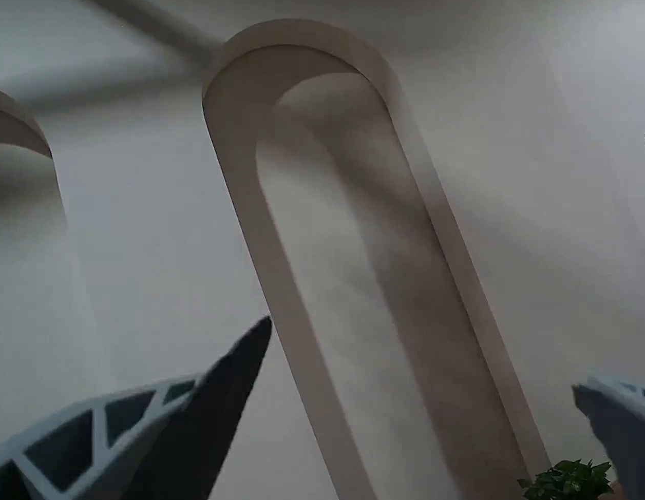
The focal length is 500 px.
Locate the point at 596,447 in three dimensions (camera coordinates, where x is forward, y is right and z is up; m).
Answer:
(1.825, 1.080, -0.811)

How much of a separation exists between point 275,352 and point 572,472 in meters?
1.10

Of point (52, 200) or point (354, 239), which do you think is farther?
point (354, 239)

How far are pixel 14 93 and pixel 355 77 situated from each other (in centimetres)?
128.4

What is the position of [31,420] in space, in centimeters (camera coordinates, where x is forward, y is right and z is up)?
(158.4, -92.1, -53.1)

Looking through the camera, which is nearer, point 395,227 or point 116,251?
point 116,251

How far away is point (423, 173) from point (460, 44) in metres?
0.64

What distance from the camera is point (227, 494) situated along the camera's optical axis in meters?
1.51

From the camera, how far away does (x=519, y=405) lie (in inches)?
73.16

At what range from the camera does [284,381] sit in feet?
5.32

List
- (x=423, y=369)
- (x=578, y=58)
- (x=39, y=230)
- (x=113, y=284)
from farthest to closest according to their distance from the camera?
(x=578, y=58), (x=423, y=369), (x=39, y=230), (x=113, y=284)

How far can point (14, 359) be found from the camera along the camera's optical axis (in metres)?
1.61

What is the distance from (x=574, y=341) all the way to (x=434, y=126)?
1063 millimetres

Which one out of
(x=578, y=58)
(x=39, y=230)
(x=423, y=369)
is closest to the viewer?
(x=39, y=230)

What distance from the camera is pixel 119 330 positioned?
154.1 centimetres

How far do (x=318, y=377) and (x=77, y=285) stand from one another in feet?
2.84

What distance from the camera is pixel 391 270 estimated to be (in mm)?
1997

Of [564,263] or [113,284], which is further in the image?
[564,263]

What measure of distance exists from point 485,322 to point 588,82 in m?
1.66

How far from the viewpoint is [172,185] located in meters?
1.67

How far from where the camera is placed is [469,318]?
2.02m

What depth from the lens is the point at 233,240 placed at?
1683 mm

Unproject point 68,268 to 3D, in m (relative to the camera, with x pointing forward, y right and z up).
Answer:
(1.710, -0.841, -0.063)
